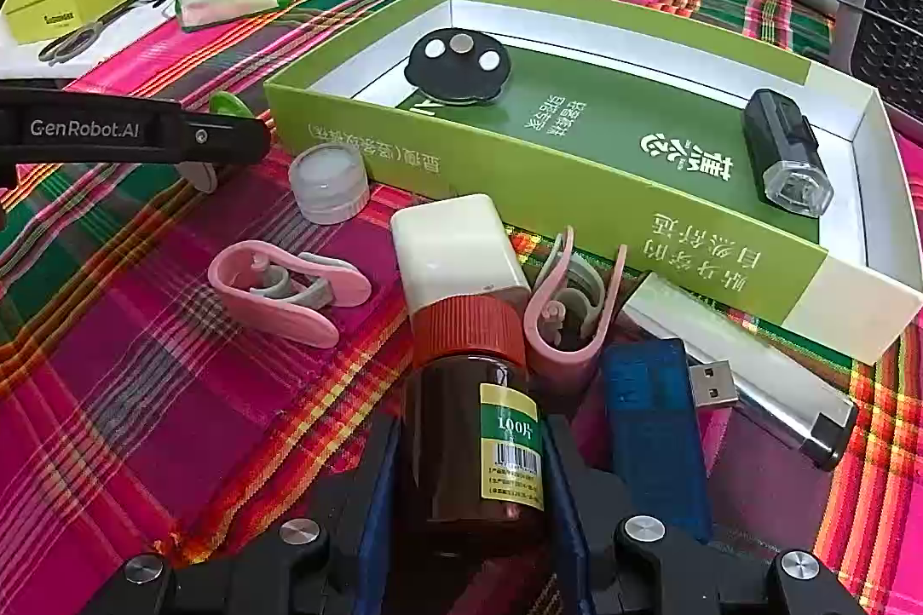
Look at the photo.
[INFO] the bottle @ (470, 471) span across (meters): 0.027
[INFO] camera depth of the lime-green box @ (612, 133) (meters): 0.204
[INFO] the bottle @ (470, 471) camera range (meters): 0.092
